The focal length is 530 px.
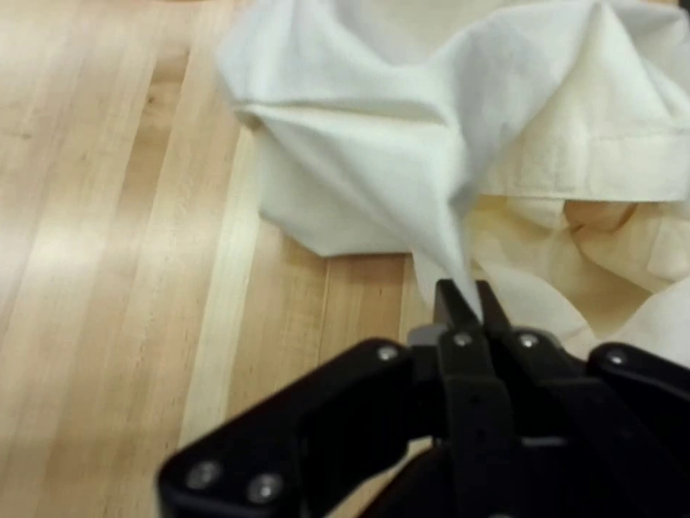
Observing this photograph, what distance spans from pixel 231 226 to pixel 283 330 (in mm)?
86

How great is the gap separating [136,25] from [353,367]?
17.04 inches

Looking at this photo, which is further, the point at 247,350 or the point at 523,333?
the point at 247,350

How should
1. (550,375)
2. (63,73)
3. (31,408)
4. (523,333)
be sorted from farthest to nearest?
(63,73) → (31,408) → (523,333) → (550,375)

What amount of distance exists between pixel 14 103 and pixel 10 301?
0.161 meters

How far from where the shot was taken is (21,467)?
13.40 inches

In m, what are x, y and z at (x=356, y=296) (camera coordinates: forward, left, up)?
(0.366, -0.008, -0.026)

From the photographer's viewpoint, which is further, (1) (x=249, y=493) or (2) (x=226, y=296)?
(2) (x=226, y=296)

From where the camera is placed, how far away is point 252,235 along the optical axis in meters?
0.383

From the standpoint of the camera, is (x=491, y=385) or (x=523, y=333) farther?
(x=523, y=333)

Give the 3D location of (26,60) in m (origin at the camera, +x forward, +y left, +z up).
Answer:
(0.439, 0.255, 0.159)

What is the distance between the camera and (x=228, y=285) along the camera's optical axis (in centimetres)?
37.2

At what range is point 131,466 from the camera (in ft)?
1.107

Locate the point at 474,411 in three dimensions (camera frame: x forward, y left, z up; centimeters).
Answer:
(9.2, -2.3, -2.7)

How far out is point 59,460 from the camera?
340mm

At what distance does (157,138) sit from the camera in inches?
16.17

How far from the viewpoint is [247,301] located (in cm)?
36.8

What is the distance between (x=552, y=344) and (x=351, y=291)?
0.814 ft

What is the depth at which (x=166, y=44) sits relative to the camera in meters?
0.438

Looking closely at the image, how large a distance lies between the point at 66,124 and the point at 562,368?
0.422m

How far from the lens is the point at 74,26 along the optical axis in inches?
17.64

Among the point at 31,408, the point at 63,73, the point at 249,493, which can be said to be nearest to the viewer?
the point at 249,493

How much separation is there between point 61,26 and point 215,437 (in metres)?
0.470
